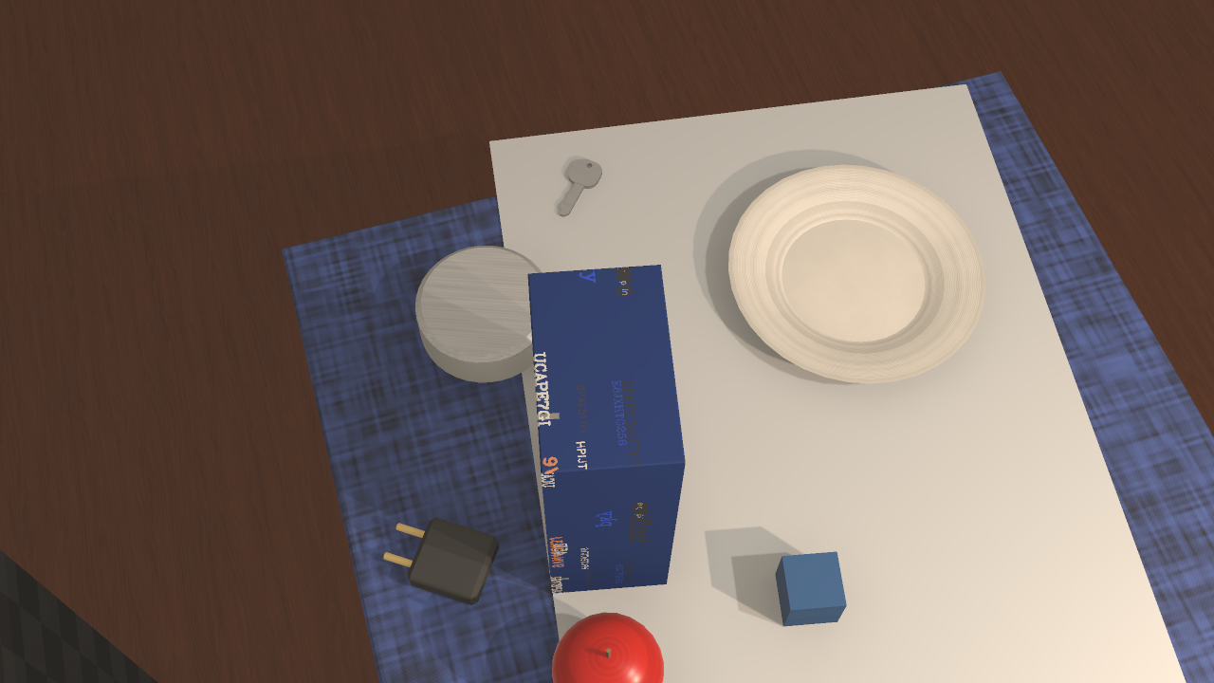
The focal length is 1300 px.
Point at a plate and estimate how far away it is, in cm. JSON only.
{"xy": [856, 274], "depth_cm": 85.7}
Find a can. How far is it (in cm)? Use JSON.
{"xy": [478, 313], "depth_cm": 80.5}
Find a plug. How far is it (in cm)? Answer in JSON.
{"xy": [450, 560], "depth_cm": 75.1}
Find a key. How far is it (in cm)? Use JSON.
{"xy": [580, 181], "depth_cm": 89.2}
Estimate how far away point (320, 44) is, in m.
2.038
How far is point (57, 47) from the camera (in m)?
2.029
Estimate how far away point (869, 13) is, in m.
2.077
